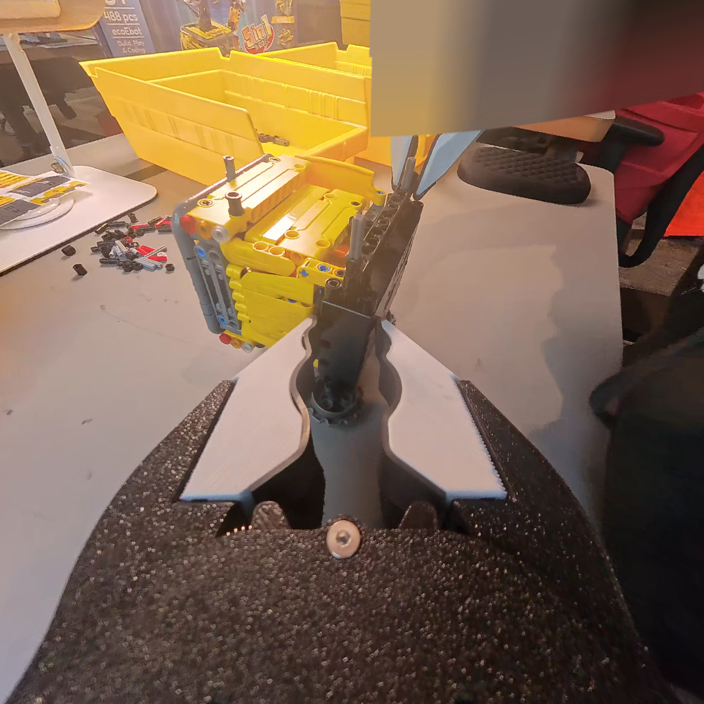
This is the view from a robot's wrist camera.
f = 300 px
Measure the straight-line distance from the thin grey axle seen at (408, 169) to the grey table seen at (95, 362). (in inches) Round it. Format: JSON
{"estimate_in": 10}
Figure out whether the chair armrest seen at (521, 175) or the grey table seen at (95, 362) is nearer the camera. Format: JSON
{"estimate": "grey table"}
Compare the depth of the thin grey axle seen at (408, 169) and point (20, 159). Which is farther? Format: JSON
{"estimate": "point (20, 159)"}
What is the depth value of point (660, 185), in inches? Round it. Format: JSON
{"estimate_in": 30}
